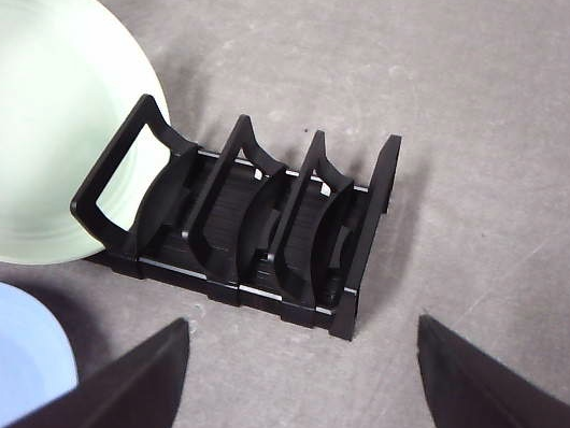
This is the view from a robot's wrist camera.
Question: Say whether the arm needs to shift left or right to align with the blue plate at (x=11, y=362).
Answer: left

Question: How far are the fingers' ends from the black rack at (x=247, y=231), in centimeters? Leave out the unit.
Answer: 23.0

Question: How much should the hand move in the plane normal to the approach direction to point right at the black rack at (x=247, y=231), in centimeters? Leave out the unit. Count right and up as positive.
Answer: -3.9, -6.4

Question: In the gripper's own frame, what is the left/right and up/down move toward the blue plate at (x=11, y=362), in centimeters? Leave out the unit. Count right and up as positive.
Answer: -19.5, -13.8

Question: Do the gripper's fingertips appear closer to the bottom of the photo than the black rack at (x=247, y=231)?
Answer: yes

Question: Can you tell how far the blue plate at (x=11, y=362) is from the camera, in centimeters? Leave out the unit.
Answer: 32.7

